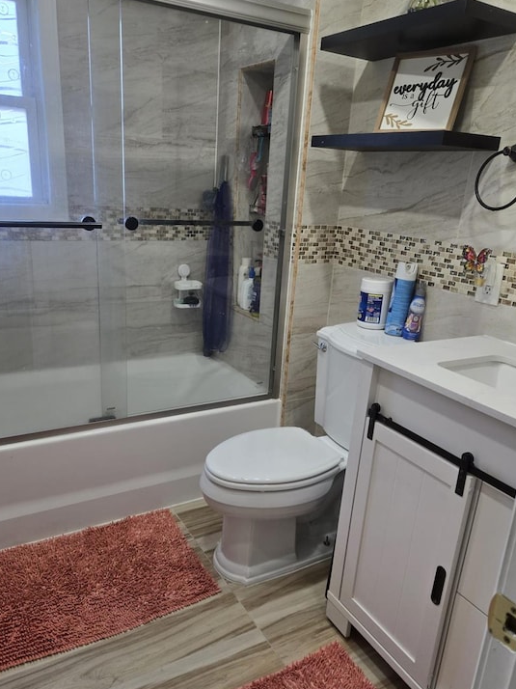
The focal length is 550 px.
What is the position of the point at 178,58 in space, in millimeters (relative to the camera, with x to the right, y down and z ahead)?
(-325, -1171, 2291)

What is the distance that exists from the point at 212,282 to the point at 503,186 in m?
1.35

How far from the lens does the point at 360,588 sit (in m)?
1.60

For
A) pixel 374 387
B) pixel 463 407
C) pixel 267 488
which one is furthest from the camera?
pixel 267 488

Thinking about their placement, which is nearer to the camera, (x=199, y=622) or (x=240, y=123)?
(x=199, y=622)

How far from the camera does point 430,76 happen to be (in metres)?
1.84

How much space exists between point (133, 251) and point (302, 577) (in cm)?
146

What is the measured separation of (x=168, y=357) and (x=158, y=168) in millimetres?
837

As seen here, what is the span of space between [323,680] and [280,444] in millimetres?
743

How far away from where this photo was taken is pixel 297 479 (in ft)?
5.84

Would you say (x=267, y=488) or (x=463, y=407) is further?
(x=267, y=488)

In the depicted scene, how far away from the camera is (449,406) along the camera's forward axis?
1275mm

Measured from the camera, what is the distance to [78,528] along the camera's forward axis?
83.9 inches

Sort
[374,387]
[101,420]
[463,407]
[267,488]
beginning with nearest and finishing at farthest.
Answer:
[463,407] → [374,387] → [267,488] → [101,420]

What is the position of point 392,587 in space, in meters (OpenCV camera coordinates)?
(0.36, 0.65, 1.48)

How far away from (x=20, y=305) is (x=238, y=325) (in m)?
0.97

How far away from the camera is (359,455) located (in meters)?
1.56

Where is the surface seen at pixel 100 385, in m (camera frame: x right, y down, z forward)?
(-0.67, 0.18, 2.35)

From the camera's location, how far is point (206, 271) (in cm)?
259

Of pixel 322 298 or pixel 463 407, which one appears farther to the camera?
pixel 322 298

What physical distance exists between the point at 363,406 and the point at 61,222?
4.77 ft

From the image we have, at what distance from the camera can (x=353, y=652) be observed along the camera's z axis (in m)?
1.66

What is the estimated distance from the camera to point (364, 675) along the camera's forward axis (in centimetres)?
157
